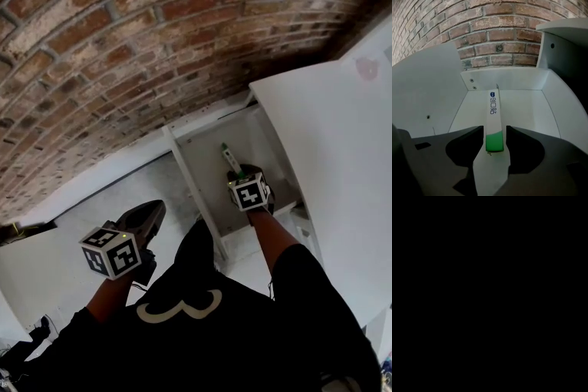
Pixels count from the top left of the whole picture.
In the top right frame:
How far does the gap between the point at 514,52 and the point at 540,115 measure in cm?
29.0

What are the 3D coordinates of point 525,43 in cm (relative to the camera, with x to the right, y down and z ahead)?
(16.1, -24.6, 20.6)

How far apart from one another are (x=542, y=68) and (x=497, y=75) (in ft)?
0.486

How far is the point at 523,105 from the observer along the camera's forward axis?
176 mm

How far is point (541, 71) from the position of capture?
0.149m

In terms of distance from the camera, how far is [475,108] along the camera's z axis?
0.661 feet

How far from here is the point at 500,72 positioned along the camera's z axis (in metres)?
0.180

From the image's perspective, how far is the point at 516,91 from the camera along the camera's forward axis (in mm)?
210

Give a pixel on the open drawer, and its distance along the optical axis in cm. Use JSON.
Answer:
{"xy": [526, 110], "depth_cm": 16.3}

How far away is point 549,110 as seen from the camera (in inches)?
5.53

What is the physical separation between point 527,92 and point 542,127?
120 mm

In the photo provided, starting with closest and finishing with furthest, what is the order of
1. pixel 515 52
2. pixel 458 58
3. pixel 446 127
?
1. pixel 446 127
2. pixel 458 58
3. pixel 515 52

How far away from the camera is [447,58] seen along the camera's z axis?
144 millimetres

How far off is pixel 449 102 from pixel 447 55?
0.455ft

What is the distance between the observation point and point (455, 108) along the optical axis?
19.3 centimetres

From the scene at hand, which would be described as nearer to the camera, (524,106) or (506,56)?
(524,106)

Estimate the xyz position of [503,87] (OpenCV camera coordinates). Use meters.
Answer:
(0.048, -0.038, 0.216)

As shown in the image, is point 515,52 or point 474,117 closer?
point 474,117
